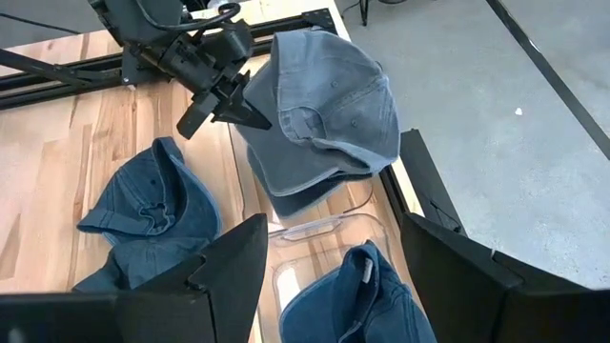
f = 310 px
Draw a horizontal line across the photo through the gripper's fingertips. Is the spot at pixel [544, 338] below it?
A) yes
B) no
A
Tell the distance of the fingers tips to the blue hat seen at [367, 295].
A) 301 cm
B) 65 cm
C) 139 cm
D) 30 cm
D
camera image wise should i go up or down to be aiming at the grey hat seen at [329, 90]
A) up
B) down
A
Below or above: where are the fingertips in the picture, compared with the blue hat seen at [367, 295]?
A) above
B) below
A
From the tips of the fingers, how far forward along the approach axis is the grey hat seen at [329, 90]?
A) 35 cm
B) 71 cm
A
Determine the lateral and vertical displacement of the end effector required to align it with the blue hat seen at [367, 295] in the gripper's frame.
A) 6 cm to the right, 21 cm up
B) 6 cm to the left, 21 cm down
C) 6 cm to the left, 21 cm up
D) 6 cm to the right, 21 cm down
D
